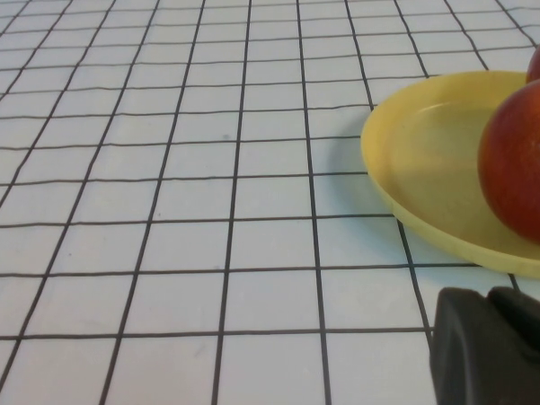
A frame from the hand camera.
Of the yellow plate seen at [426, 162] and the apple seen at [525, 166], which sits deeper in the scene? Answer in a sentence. Of the yellow plate seen at [426, 162] and the apple seen at [525, 166], the one farther from the camera is the yellow plate.
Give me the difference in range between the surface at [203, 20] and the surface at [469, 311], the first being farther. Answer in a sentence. The camera's distance to the surface at [203, 20] is greater than its distance to the surface at [469, 311] by 16.9 inches.
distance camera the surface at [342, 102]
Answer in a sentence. In camera coordinates, the surface at [342, 102] has a depth of 15.7 inches.
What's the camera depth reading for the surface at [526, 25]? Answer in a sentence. The range from the camera to the surface at [526, 25] is 18.8 inches.
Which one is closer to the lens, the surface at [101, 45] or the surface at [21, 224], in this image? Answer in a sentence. Of the surface at [101, 45] and the surface at [21, 224], the one in front from the camera's view is the surface at [21, 224].
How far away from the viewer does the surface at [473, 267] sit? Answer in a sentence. The surface at [473, 267] appears at a camera distance of 10.7 inches.
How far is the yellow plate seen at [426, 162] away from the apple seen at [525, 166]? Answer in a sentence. The distance separating the yellow plate seen at [426, 162] and the apple seen at [525, 166] is roughly 3.7 inches.
